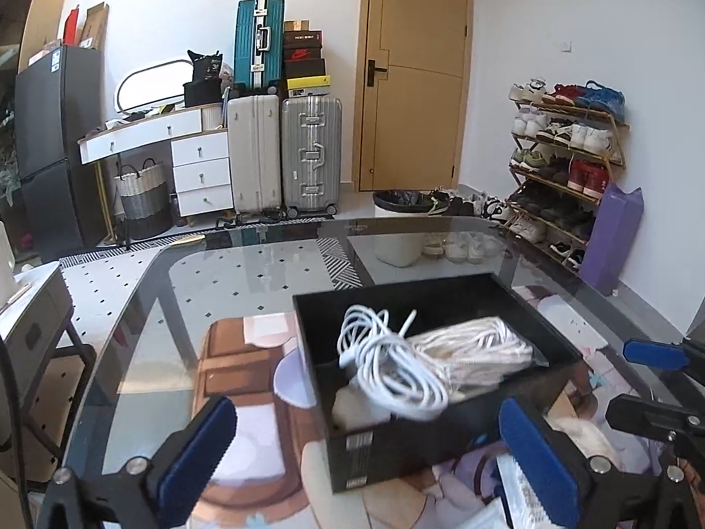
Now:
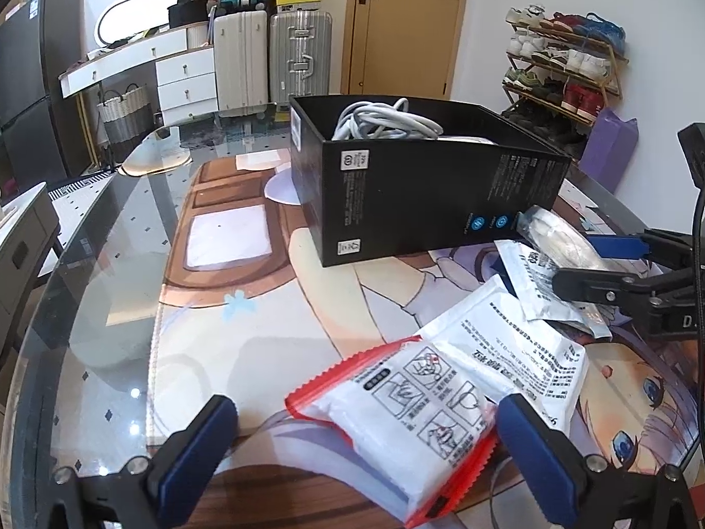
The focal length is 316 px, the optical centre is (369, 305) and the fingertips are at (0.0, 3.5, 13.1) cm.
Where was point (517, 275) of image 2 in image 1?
[514, 501]
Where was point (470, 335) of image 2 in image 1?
out of view
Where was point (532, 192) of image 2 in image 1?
[537, 397]
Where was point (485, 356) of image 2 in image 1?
out of view
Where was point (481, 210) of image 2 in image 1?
[484, 427]
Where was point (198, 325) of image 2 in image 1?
out of view
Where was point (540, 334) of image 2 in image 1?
out of view
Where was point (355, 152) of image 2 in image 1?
[359, 435]
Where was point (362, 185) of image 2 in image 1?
[366, 450]
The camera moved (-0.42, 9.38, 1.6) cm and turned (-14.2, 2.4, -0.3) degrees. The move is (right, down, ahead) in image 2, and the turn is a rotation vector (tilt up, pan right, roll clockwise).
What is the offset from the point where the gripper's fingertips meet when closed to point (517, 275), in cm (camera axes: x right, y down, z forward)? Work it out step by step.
Same point in image 1: (514, 501)
Lens distortion: too large to triangulate
Depth ≈ 15.6 cm
Right of the camera ≈ 8.0 cm
Down from the camera ≈ -1.6 cm
Offset = (right, down, depth) − fingertips = (8.0, -1.6, 15.6) − (0.0, 3.5, 13.1) = (8.0, -5.1, 2.5) cm
Would the fingertips close on that exact spot? no
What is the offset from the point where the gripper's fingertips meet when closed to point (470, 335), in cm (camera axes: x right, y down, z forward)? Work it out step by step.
Same point in image 1: out of view, so can't triangulate
Depth ≈ 13.8 cm
Right of the camera ≈ 4.6 cm
Down from the camera ≈ 1.3 cm
Offset = (right, down, depth) − fingertips = (4.6, 1.3, 13.8) − (0.0, 3.5, 13.1) = (4.6, -2.2, 0.7) cm
Would the fingertips close on that exact spot? no
